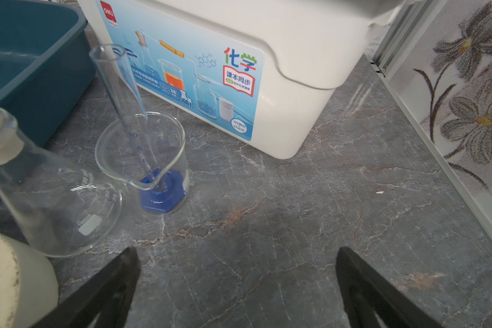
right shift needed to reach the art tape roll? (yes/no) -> no
